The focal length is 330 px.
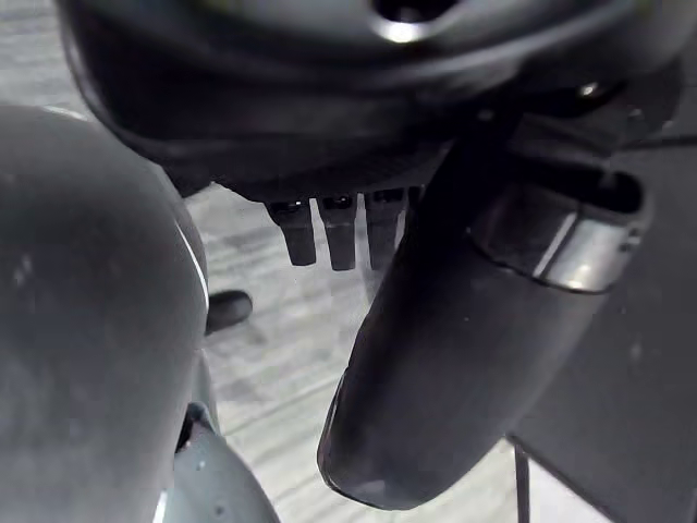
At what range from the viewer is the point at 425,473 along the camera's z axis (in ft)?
0.23

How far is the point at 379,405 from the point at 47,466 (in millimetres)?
74

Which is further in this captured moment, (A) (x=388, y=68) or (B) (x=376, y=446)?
(B) (x=376, y=446)

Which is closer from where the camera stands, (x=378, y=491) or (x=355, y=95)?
(x=355, y=95)

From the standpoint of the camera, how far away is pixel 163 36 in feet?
0.13

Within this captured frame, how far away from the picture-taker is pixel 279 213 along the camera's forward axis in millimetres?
129

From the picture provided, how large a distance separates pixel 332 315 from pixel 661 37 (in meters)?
0.70

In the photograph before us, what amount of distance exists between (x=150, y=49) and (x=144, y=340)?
0.272 ft

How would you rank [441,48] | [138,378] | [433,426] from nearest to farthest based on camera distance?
[441,48] < [433,426] < [138,378]

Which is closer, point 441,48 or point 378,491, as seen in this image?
point 441,48

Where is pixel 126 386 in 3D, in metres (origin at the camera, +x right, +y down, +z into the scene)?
(-0.064, 0.030, 0.089)

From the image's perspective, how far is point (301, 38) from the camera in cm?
3.9

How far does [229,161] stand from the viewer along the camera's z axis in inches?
2.42

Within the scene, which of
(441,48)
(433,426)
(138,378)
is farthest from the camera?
(138,378)

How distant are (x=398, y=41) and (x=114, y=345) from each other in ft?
0.32

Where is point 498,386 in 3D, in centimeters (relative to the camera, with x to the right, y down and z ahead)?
(2.2, 1.8, 5.5)

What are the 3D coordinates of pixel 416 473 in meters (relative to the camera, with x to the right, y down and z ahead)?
(0.011, 0.042, 0.070)

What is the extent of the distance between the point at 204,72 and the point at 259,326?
646mm

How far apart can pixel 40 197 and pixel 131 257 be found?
0.03 m

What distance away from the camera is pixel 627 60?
0.132 ft

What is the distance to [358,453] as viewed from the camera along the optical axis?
0.07m

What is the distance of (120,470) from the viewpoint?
8.6cm

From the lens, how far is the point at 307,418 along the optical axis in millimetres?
776
